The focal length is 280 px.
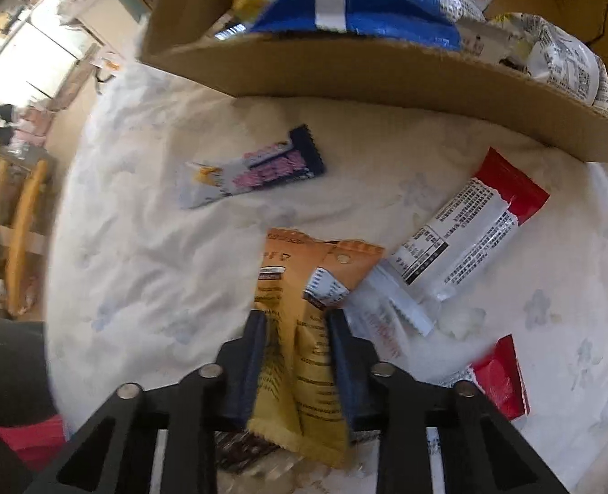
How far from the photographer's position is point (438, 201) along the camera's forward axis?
0.443 feet

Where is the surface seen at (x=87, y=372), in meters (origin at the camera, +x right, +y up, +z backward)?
(-0.172, -0.100, -0.155)

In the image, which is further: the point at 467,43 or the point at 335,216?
the point at 335,216

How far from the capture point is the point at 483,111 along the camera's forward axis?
0.379 feet

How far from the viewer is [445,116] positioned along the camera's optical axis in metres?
0.141

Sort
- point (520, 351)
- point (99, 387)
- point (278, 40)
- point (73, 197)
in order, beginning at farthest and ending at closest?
point (73, 197) > point (99, 387) > point (520, 351) > point (278, 40)

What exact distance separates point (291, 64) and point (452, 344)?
0.498ft

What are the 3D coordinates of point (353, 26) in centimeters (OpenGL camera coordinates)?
(1.7, 7.3, -7.0)

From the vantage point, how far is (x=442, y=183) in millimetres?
136

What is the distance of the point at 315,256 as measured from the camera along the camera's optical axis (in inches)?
4.47

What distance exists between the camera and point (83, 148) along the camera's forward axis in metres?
0.226

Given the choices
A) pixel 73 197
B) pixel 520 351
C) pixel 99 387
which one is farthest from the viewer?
pixel 73 197

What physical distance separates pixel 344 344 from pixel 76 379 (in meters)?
0.230

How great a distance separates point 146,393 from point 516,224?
0.173 m

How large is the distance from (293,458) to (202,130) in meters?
0.214

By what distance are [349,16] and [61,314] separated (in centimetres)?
29.4

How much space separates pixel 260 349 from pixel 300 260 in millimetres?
40

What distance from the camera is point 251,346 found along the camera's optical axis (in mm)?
89

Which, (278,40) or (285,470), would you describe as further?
(285,470)

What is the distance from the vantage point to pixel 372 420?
0.063 m

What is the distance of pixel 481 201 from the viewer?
118 millimetres

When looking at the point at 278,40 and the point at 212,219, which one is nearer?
the point at 278,40

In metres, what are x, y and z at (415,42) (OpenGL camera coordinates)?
(0.037, 0.068, -0.068)
